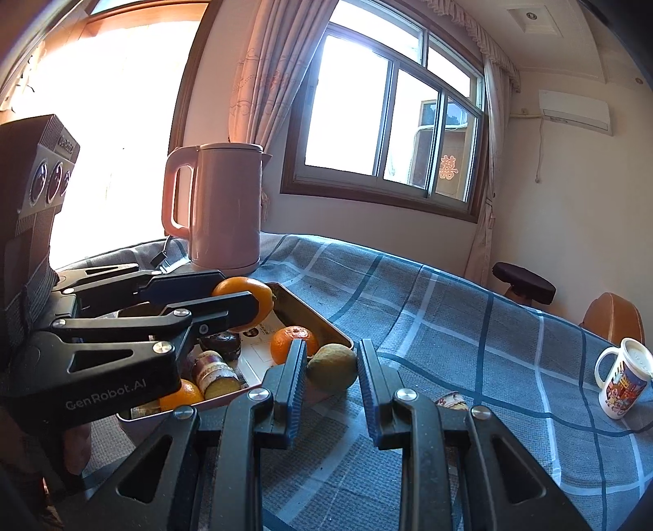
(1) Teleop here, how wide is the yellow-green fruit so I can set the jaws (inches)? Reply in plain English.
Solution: I'd estimate 1 inch.
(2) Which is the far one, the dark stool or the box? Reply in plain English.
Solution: I think the dark stool.
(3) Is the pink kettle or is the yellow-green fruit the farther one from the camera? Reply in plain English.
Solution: Probably the pink kettle.
